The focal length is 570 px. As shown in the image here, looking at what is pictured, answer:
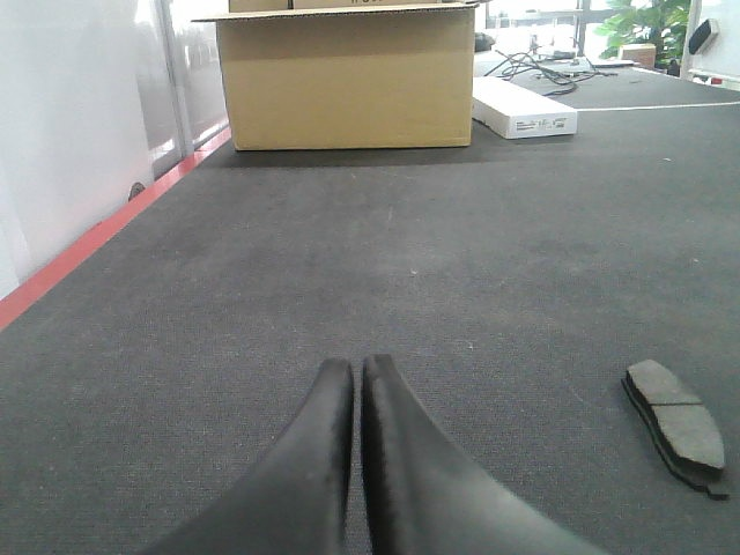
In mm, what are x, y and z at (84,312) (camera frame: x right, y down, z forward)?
(-253, 54, 531)

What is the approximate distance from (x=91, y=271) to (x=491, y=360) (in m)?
0.438

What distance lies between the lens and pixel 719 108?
126.1cm

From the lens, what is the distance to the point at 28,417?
1.294 ft

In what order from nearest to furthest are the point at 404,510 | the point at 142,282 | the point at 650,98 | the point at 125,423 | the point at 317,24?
the point at 404,510 < the point at 125,423 < the point at 142,282 < the point at 317,24 < the point at 650,98

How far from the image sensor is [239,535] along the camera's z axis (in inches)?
2.49

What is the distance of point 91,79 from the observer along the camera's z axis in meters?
0.815

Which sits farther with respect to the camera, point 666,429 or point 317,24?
point 317,24

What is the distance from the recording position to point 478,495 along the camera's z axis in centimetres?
7.1

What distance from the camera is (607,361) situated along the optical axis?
16.61 inches

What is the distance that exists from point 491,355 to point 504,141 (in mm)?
723

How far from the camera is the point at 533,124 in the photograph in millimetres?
1089

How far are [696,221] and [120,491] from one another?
0.647 meters

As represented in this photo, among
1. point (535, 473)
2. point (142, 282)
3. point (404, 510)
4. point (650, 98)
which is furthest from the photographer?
point (650, 98)

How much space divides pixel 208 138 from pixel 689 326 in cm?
110.5

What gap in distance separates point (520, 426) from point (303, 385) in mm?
150

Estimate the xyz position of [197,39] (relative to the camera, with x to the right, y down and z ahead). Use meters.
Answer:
(-0.361, -0.479, 1.282)

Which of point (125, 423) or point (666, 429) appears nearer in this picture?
point (666, 429)

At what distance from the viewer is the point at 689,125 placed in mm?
1128

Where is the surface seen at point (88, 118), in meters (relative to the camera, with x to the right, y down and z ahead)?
(-0.376, -0.189, 0.797)

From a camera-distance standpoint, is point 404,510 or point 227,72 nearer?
point 404,510

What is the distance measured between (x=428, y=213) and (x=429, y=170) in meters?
0.210

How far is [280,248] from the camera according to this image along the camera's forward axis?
650 mm
